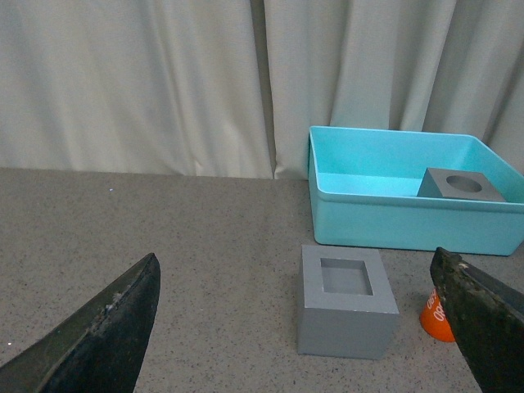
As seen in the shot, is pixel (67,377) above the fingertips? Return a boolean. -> False
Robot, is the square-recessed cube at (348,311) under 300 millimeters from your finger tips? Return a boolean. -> True
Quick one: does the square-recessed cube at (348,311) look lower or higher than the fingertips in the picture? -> Lower
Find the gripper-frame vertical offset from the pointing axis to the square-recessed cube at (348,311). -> Down by 180 millimeters
